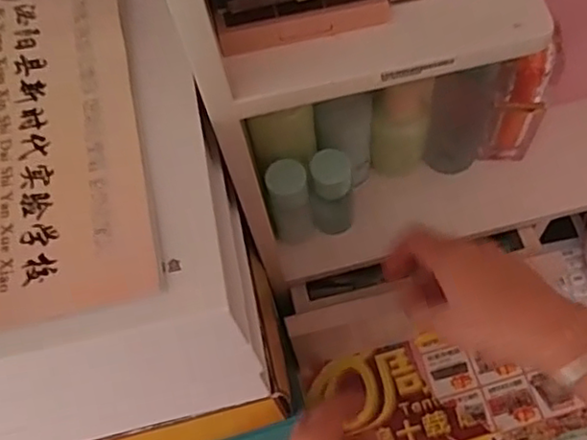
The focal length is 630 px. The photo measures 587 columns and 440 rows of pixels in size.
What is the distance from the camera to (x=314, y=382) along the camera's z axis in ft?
1.673

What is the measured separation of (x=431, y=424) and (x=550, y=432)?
93 mm

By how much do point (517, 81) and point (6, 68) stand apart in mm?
301

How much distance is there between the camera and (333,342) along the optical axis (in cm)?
52.6

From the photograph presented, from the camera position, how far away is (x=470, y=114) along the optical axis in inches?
17.30

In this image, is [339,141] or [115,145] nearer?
[115,145]

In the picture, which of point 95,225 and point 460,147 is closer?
point 95,225

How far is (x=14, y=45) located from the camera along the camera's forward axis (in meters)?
0.304

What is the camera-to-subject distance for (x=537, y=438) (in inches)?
18.79

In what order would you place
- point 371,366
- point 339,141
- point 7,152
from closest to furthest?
point 7,152 < point 339,141 < point 371,366

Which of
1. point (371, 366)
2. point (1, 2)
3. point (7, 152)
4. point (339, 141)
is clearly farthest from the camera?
point (371, 366)

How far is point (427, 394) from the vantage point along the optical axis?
1.646 feet

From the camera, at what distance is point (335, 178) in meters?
0.421

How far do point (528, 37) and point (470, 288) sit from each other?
0.132 m

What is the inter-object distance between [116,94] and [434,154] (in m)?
0.272

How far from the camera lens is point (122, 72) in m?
0.291

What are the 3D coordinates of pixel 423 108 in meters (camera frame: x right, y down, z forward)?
(0.090, -0.077, 0.437)

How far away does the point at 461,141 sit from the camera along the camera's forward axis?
0.469 meters

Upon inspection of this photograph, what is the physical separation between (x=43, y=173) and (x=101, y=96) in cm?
4.3

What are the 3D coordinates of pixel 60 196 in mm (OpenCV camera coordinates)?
(-94, -9, 267)

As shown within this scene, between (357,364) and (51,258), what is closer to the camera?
(51,258)

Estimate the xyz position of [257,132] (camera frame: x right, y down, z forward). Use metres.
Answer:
(-0.023, -0.058, 0.426)

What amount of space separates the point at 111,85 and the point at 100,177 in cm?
4.7
